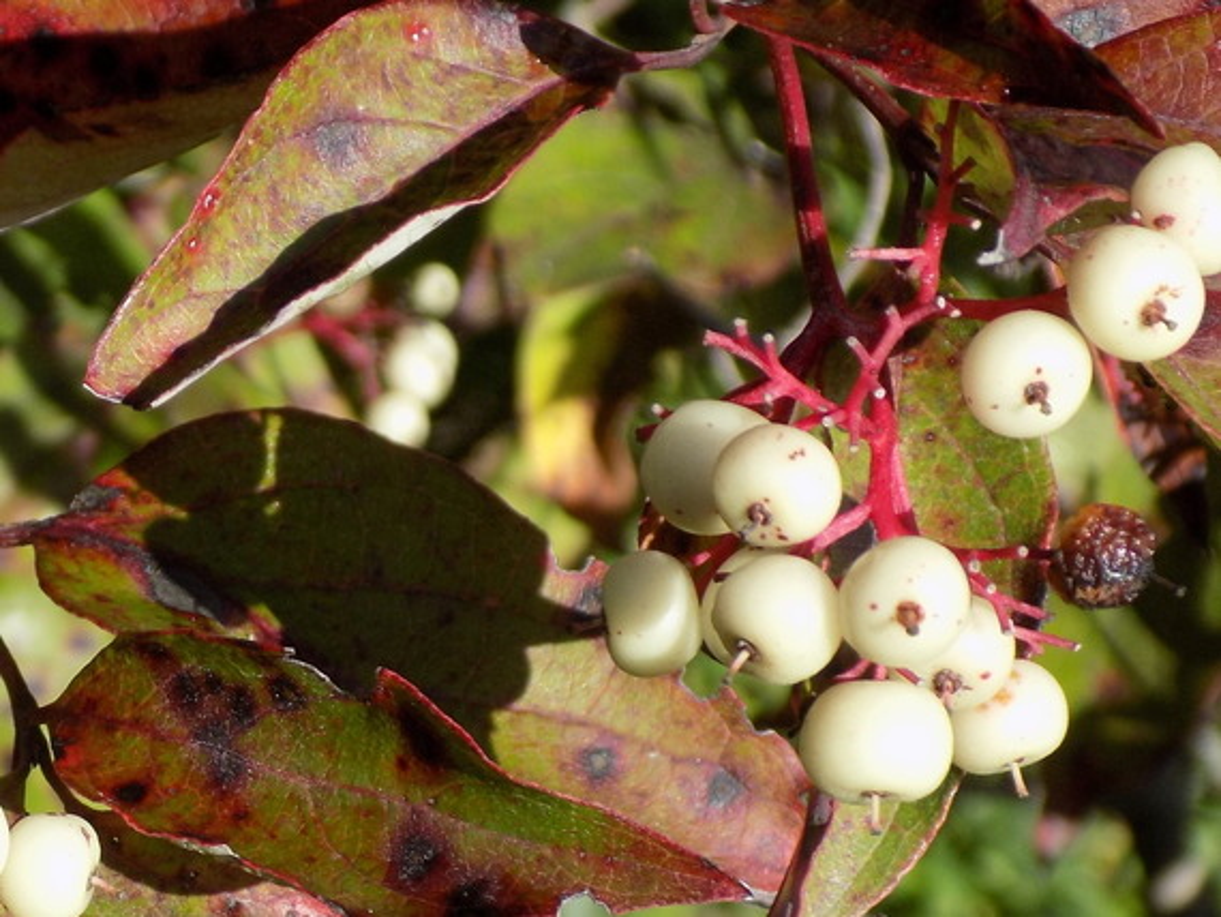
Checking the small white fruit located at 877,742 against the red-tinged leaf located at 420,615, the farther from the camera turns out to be the red-tinged leaf.
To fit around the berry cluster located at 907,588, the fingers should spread 2.4cm.
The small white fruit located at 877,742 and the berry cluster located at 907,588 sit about 0.8cm from each other.
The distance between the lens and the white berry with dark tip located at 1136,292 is 12.5cm.
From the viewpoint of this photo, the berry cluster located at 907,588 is 12.2cm away.
